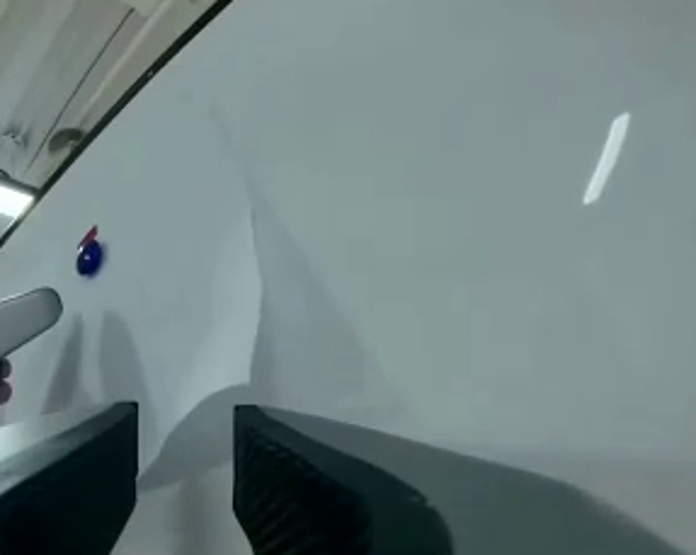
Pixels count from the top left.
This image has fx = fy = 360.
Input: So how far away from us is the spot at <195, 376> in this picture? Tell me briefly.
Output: The spot at <195, 376> lies at roughly 0.160 meters from the camera.
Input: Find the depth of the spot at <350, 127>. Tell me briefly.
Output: The spot at <350, 127> sits 0.164 meters from the camera.
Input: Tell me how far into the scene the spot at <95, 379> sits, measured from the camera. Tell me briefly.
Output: Relative to the camera, the spot at <95, 379> sits at a depth of 0.185 meters.
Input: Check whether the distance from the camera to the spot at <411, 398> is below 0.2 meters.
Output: yes
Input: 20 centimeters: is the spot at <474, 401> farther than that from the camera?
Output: no
